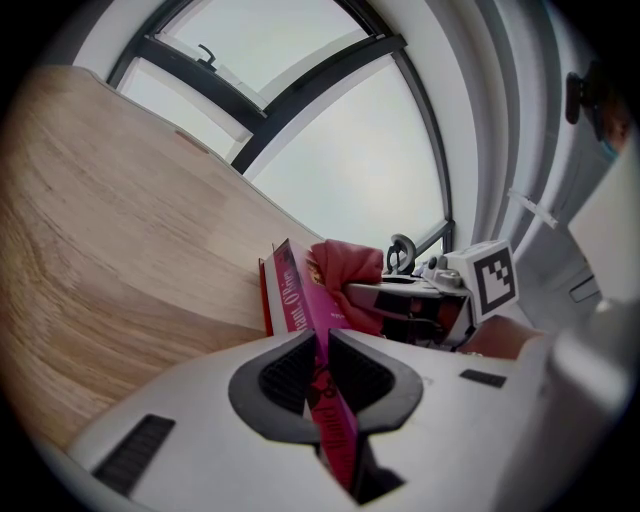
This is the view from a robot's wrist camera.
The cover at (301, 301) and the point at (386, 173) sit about 108.2 cm from each other.
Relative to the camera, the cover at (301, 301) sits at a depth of 12.8 cm.
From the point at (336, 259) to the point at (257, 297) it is 10.3 cm.
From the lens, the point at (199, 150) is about 28.0 cm away.
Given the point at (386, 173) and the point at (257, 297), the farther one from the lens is the point at (386, 173).
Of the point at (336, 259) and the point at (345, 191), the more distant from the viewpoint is the point at (345, 191).
